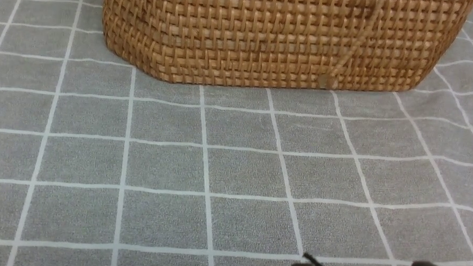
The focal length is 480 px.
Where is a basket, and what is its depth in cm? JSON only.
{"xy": [286, 33], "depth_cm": 30.3}
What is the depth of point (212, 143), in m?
0.288
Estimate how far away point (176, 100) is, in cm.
31.2
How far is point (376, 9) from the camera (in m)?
0.295
